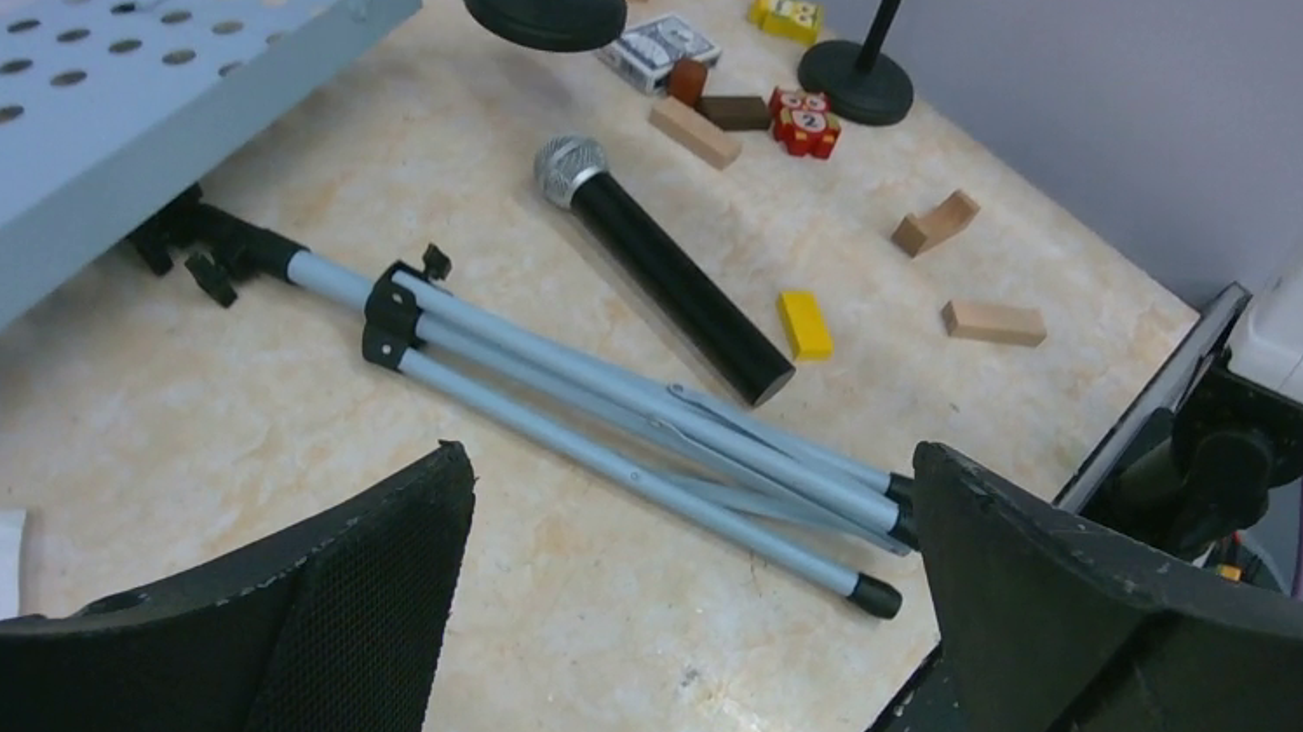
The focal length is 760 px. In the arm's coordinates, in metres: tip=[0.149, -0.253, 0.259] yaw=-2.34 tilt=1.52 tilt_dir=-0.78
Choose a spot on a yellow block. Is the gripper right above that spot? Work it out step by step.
Yellow block: pixel (807, 330)
Spot straight below the gripper: (566, 730)
Offset right in the image ≈ 0.133 m
Offset up in the image ≈ 0.250 m
Image right, in the arm's axes = (cos(yaw), sin(yaw)) = (cos(-2.34), sin(-2.34)) = (-0.696, -0.718)
Image up, in the arm's axes = (-sin(yaw), cos(yaw)) = (0.718, -0.696)
Move = offset right × image right + offset up × image up = 0.133 × (-0.696, -0.718) + 0.250 × (0.718, -0.696) = (0.087, -0.269) m
Goal = tip + move = (0.149, -0.253) + (0.087, -0.269) = (0.236, -0.522) m
Length of the move = √(0.087² + (-0.269)²) = 0.283 m
Lined up (within 0.02 m)? 0.283 ≥ 0.02, so no
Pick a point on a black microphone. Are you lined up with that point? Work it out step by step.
Black microphone: pixel (570, 168)
Spot straight below the gripper: (566, 730)
Offset right in the image ≈ -0.036 m
Offset up in the image ≈ 0.331 m
Image right, in the arm's axes = (cos(yaw), sin(yaw)) = (cos(-2.34), sin(-2.34)) = (-0.696, -0.718)
Image up, in the arm's axes = (-sin(yaw), cos(yaw)) = (0.718, -0.696)
Move = offset right × image right + offset up × image up = -0.036 × (-0.696, -0.718) + 0.331 × (0.718, -0.696) = (0.263, -0.205) m
Goal = tip + move = (0.149, -0.253) + (0.263, -0.205) = (0.412, -0.458) m
Length of the move = √(0.263² + (-0.205)²) = 0.333 m
Lined up (within 0.02 m)? 0.333 ≥ 0.02, so no
